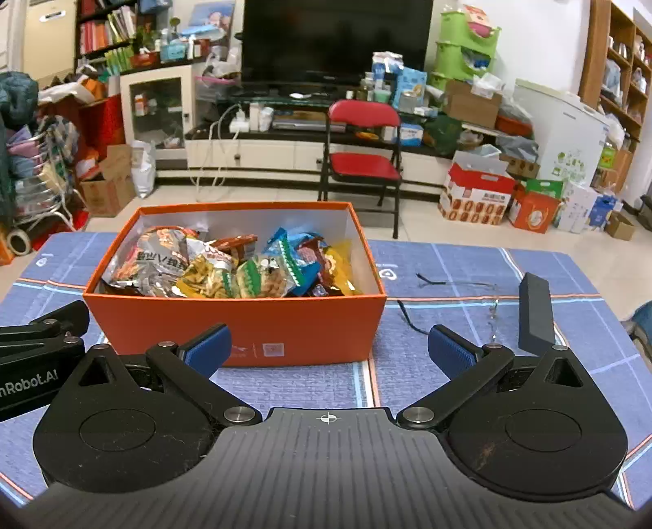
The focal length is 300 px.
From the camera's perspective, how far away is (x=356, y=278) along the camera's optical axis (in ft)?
1.136

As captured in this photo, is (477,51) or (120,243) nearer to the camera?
(120,243)

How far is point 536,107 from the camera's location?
139.2cm

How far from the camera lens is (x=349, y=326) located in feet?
0.898

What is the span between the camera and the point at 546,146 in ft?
4.462

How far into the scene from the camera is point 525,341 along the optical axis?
33.5 centimetres

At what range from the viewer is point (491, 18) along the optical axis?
1369 millimetres

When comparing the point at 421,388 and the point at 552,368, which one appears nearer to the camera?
the point at 552,368

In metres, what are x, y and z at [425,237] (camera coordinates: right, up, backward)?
(0.409, 0.078, -1.316)

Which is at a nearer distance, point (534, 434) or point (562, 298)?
point (534, 434)

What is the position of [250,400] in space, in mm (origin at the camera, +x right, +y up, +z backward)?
(-82, -143, -268)

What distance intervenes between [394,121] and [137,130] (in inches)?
57.03

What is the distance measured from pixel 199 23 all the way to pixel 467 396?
225.3 cm

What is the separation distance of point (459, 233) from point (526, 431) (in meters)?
1.460

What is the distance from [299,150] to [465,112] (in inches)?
36.00

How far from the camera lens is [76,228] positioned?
1.075 m

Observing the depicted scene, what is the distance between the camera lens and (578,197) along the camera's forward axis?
144.9cm
